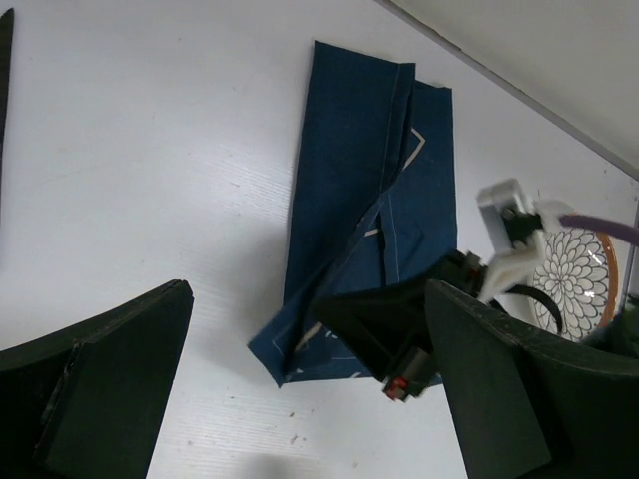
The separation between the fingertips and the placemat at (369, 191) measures 12.7 inches.
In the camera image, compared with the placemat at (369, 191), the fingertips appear lower.
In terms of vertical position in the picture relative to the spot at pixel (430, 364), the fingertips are further up.
